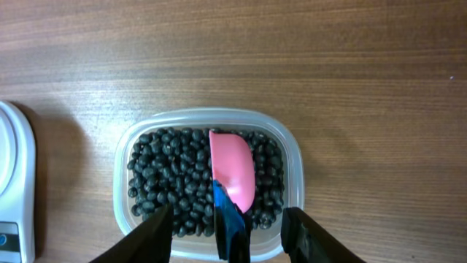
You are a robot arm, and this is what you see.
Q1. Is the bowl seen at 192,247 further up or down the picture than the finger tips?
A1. In the picture, the bowl seen at 192,247 appears further down.

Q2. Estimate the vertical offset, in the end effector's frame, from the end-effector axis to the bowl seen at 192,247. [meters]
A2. The up/down move of the end effector in its own frame that lines it up with the bowl seen at 192,247 is 0.097 meters down.

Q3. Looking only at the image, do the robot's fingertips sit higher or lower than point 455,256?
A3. In the image, the robot's fingertips appear higher than point 455,256.

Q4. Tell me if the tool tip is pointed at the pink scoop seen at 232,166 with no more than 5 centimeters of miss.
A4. Yep.

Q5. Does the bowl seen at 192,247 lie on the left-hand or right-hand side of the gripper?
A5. Pretty sure it's left.

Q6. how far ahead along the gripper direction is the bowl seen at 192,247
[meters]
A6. It's 0.065 meters.

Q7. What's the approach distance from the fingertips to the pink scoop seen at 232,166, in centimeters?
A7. The pink scoop seen at 232,166 is 8.5 centimeters ahead.

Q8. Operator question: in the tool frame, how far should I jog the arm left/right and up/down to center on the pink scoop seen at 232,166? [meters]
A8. It's 0.001 meters right and 0.032 meters down in the gripper's frame.

